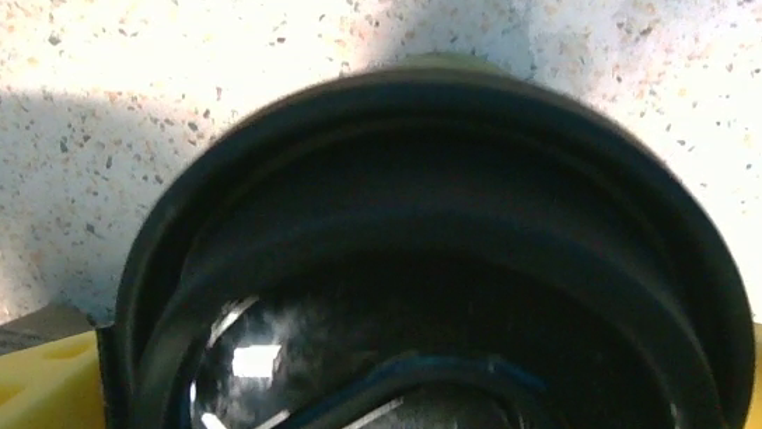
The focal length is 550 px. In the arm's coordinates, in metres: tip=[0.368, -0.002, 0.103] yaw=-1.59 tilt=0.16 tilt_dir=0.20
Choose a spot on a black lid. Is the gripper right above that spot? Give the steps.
Black lid: pixel (437, 309)
Going straight down, the gripper lands at: (433, 349)
Offset right in the picture ~ 0.002 m
Offset up in the picture ~ 0.026 m
Picture right, in the arm's axes = (cos(yaw), sin(yaw)) = (cos(-1.59), sin(-1.59)) = (-0.019, -1.000)
Picture up, in the arm's axes = (-sin(yaw), cos(yaw)) = (1.000, -0.019)
Move = offset right * picture right + offset up * picture up = 0.002 * (-0.019, -1.000) + 0.026 * (1.000, -0.019) = (0.026, -0.002) m
Target = tip + move = (0.368, -0.002) + (0.026, -0.002) = (0.394, -0.004) m
Distance to move = sqrt(0.026**2 + (-0.002)**2) = 0.026 m
Lined up (within 0.02 m)? 0.026 >= 0.02, so no
